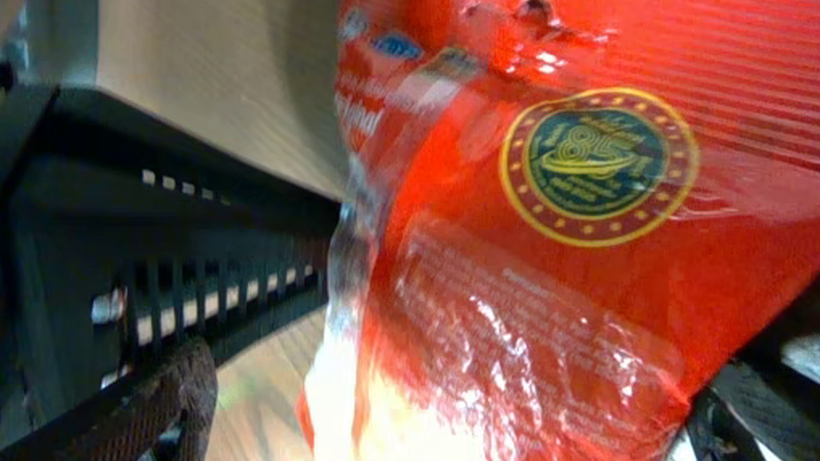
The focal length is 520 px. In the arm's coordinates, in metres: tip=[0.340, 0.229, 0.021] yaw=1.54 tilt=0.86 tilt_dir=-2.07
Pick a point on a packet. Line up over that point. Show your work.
Packet: pixel (638, 120)
Going straight down, the gripper lands at: (432, 372)
Error right in the picture ≈ 0.025 m
Error up in the picture ≈ 0.046 m
Picture right, in the arm's axes = (cos(yaw), sin(yaw)) = (cos(1.54), sin(1.54)) = (0.031, 1.000)
Picture up, in the arm's axes = (-sin(yaw), cos(yaw)) = (-1.000, 0.031)
Move = error right · picture right + error up · picture up = 0.025 · (0.031, 1.000) + 0.046 · (-1.000, 0.031) = (-0.045, 0.026) m
Goal = tip + move = (0.340, 0.229) + (-0.045, 0.026) = (0.295, 0.255) m
Distance to move = √((-0.045)² + 0.026²) = 0.052 m
Lined up before the move (within 0.02 m)? 0.052 ≥ 0.02, so no
